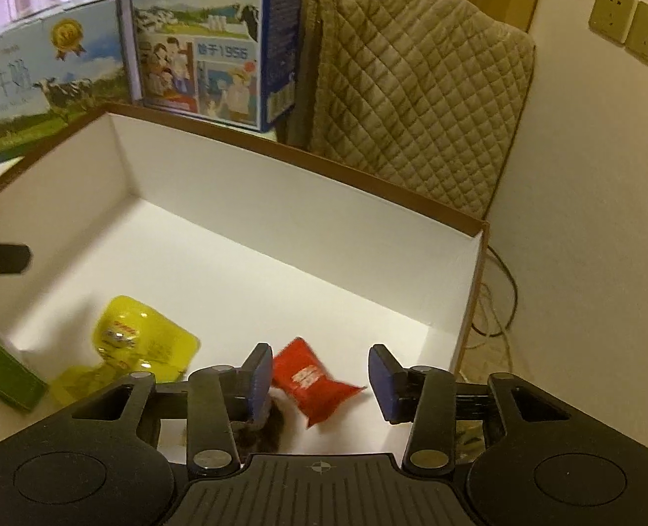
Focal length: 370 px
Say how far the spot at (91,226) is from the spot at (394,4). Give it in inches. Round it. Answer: 20 inches
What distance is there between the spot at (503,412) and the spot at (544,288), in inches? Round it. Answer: 26 inches
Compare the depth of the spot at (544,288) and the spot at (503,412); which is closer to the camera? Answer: the spot at (503,412)
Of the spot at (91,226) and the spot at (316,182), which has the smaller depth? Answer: the spot at (316,182)
